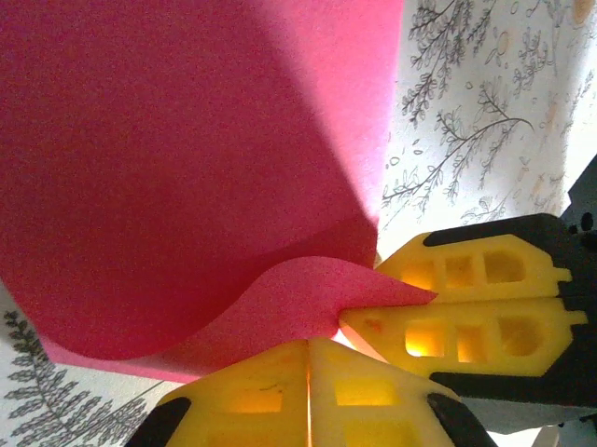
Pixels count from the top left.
i need the depth for the spot at pixel (6,250)
1. 3 cm
2. 6 cm
3. 2 cm
4. 1 cm
-> 2
Now determine: the spot at pixel (134,190) or the spot at pixel (467,45), which is farther from the camera?
1. the spot at pixel (134,190)
2. the spot at pixel (467,45)
-> 2
Work out how far the spot at pixel (293,36) is from the camera's viewpoint.
1. 4 cm
2. 16 cm
3. 8 cm
4. 32 cm
-> 3
How far into the scene is the spot at pixel (563,139), counting from the camera?
1. 12 cm
2. 25 cm
-> 2
How much extra depth does the spot at pixel (570,43) have over the spot at pixel (440,378)?
1. 11 cm
2. 16 cm
3. 25 cm
4. 38 cm
-> 1
How much is the distance from the spot at pixel (293,36) to the spot at pixel (570,43)?
1. 11 cm
2. 20 cm
-> 2
